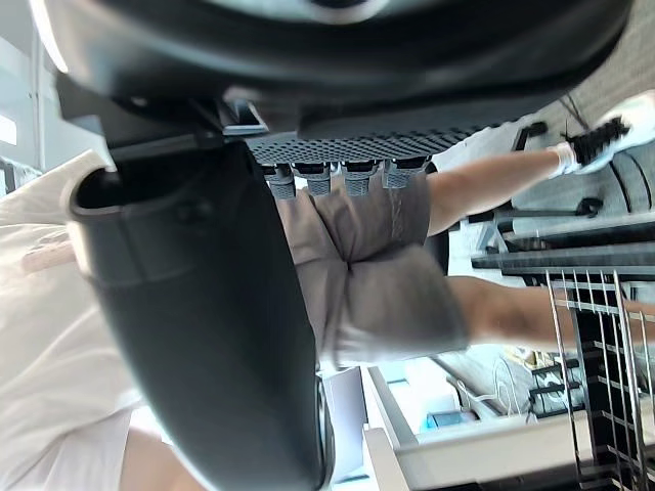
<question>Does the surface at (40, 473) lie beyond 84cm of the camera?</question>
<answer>Nope</answer>
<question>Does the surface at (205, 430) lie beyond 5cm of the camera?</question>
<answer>Yep</answer>
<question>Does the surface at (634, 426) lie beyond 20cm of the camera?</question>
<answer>Yep</answer>
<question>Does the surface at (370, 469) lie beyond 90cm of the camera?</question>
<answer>Nope</answer>
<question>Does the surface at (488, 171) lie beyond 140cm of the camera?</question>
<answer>Nope</answer>
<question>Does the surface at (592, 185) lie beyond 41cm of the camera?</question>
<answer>Yep</answer>
